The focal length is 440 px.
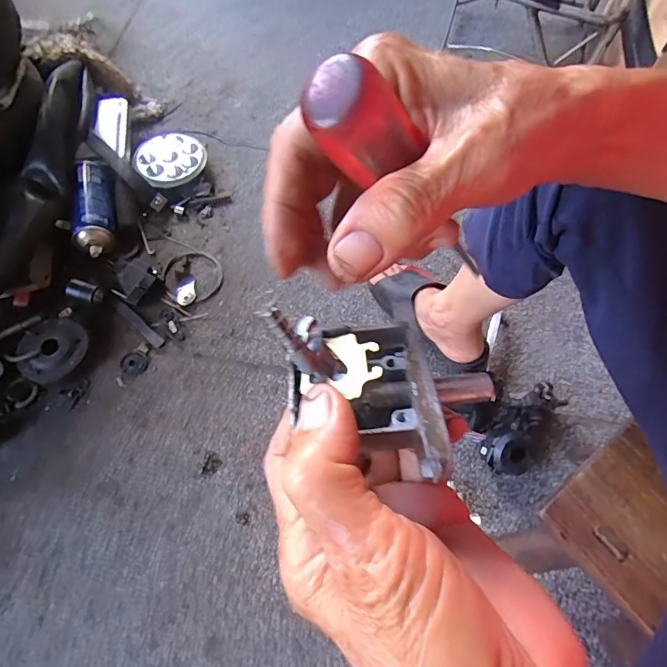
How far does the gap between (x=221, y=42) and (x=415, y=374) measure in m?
1.204

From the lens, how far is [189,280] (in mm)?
760

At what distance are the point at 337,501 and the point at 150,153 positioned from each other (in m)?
0.899

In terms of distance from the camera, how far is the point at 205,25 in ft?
3.619

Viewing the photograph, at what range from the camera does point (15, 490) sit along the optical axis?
61.5 cm

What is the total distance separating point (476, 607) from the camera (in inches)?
4.60

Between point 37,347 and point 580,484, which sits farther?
point 37,347

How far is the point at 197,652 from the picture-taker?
53.0 centimetres

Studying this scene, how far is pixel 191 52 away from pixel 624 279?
1124 mm

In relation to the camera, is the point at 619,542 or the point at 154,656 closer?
the point at 619,542

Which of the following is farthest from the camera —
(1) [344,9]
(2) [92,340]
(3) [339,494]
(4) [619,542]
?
(1) [344,9]

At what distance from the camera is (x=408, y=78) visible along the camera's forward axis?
0.480ft

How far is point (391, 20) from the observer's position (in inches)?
46.67

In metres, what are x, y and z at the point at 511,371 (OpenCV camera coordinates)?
(0.278, 0.059, 0.691)

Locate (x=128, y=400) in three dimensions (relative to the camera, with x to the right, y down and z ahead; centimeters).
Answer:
(-31.0, 10.2, 67.1)

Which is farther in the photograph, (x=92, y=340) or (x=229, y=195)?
(x=229, y=195)

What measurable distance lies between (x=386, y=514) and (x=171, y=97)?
1.103 meters

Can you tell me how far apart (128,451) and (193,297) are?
10.23 inches

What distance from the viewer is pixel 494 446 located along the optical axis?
592 millimetres

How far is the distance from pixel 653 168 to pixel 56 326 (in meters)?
0.764

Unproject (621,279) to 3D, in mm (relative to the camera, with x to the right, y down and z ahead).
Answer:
(204, -38, 313)

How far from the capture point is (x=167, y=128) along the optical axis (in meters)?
0.929

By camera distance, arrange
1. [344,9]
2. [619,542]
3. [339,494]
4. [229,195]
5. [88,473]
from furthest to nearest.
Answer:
[344,9]
[229,195]
[88,473]
[619,542]
[339,494]
